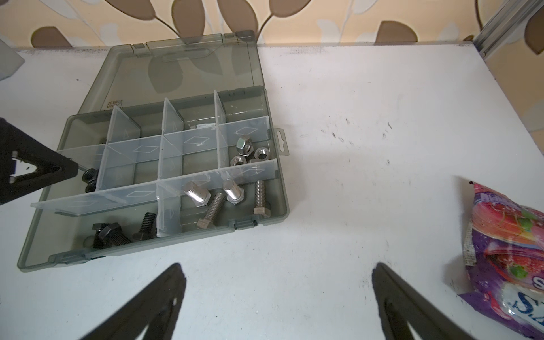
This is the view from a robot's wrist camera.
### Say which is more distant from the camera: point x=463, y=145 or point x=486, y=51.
Point x=486, y=51

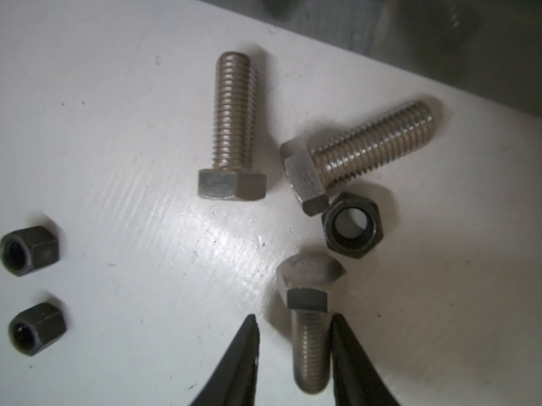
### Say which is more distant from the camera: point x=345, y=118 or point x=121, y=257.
Point x=121, y=257

